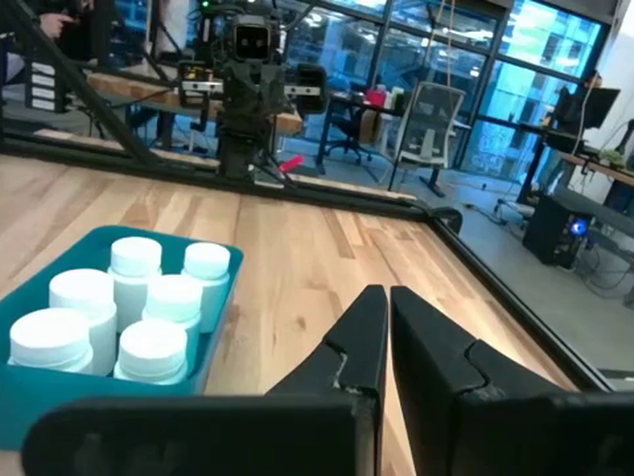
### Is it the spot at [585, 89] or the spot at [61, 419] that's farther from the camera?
the spot at [585, 89]

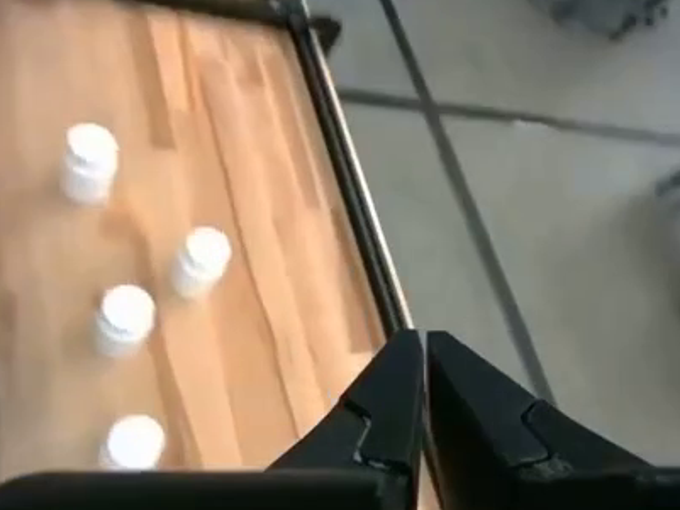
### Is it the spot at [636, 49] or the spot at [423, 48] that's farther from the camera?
the spot at [636, 49]

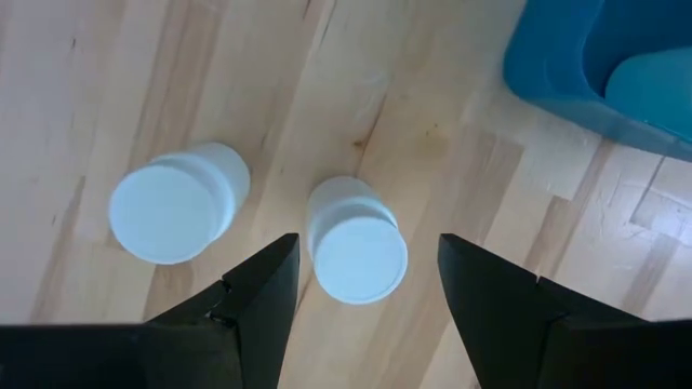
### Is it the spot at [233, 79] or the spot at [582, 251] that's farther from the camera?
the spot at [582, 251]

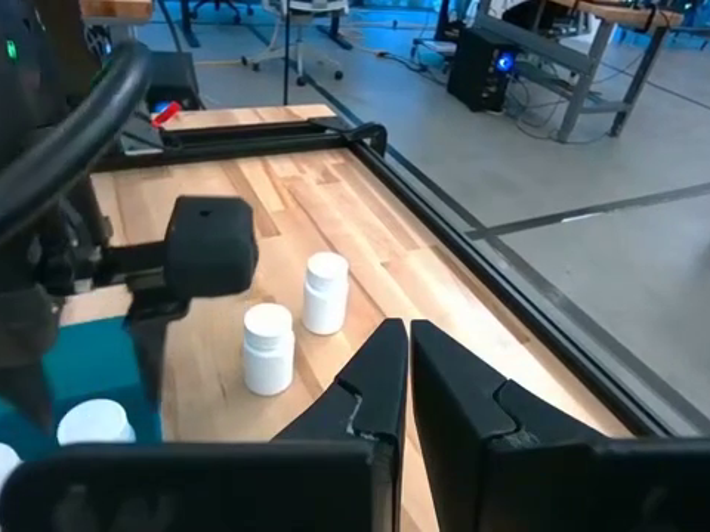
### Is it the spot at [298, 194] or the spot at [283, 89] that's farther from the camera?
the spot at [283, 89]

